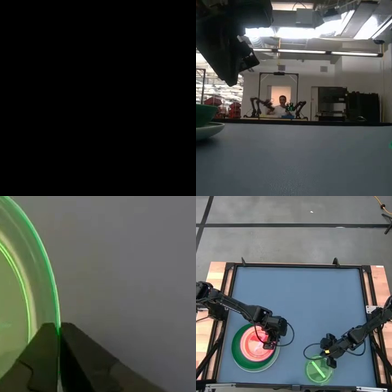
What is the distance between the camera and the surface at (143, 270)?

Depth: 11.6cm.

Let me check the distance from the surface at (146, 200) to the surface at (78, 326).

About 5.5cm apart.

Say the depth of the surface at (146, 200).

Around 12.0cm.

Please report the distance between the lens and the surface at (190, 374).

10.7cm.

